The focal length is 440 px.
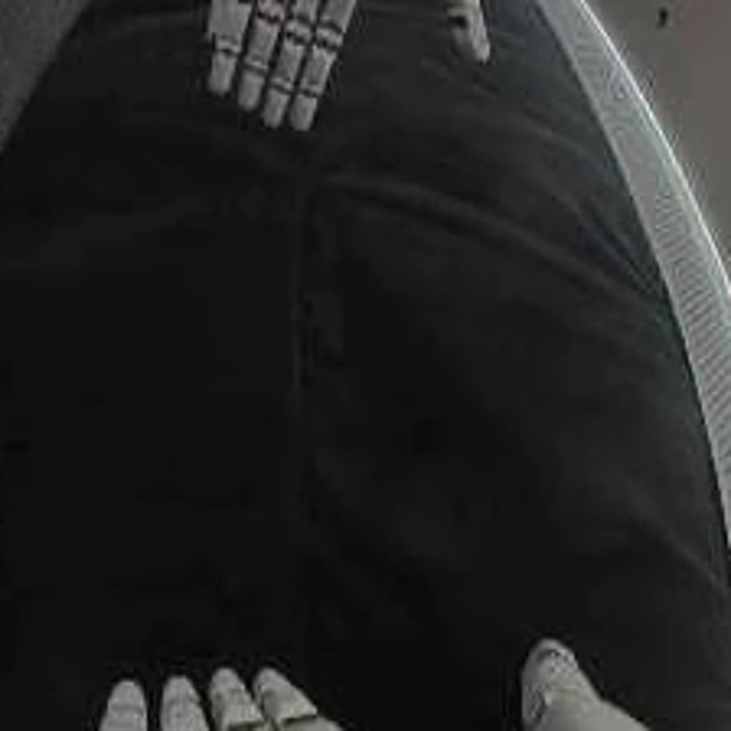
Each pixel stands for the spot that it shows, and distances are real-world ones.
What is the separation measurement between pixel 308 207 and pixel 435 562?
580mm

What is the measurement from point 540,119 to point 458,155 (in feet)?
1.775

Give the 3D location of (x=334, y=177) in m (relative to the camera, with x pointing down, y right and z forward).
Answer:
(-0.318, -0.065, 0.916)

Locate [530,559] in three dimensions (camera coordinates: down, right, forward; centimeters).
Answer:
(26.9, 29.8, 71.3)

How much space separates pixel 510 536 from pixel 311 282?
504 millimetres

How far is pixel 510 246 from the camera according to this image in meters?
1.043

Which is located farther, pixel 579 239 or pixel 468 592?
pixel 579 239

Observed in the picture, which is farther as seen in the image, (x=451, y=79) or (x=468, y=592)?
(x=451, y=79)

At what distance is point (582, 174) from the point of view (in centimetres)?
138.3

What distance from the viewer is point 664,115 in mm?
1607

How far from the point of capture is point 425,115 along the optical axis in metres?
1.146

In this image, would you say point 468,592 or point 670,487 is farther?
point 670,487

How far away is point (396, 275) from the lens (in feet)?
2.833

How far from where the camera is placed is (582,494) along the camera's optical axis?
0.818 m

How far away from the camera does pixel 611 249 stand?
1.251 metres

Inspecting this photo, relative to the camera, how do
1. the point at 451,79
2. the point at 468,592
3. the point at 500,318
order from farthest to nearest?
1. the point at 451,79
2. the point at 500,318
3. the point at 468,592

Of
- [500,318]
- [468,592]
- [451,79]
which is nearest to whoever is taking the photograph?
[468,592]

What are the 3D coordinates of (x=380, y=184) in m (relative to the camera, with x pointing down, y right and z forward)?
(-0.321, 0.030, 0.959)

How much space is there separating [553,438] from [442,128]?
2.359ft

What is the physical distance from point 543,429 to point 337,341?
1.430 ft

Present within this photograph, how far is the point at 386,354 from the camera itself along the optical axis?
77.9 cm

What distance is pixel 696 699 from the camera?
0.719 m

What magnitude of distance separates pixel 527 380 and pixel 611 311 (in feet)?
1.443
